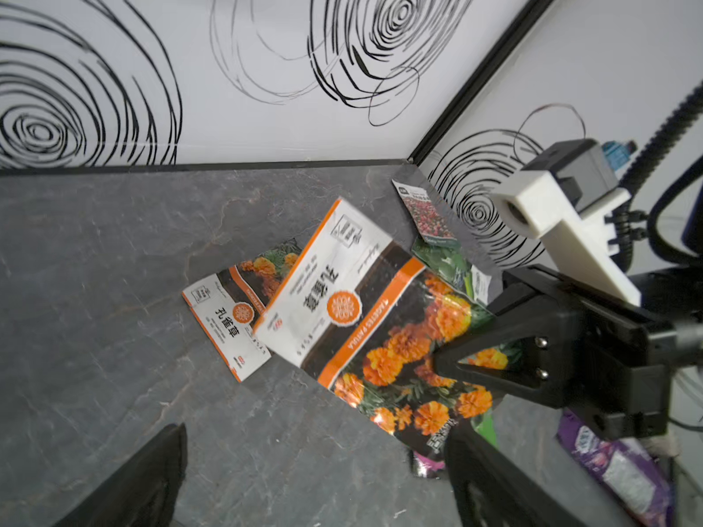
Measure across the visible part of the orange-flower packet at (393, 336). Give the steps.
True size ~ 17.1 cm
Edges: (294, 265), (491, 407)
Apparent size = sqrt((491 - 294)**2 + (407 - 265)**2) = 243 px
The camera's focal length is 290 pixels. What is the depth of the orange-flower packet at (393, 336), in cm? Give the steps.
Depth = focal length * true size / apparent size = 290 * 17.1 / 243 = 20.4 cm
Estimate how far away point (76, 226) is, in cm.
30.5
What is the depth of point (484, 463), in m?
0.073
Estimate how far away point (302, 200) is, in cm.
48.9
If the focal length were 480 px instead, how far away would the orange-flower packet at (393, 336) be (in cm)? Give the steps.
Depth = focal length * true size / apparent size = 480 * 17.1 / 243 = 33.8 cm
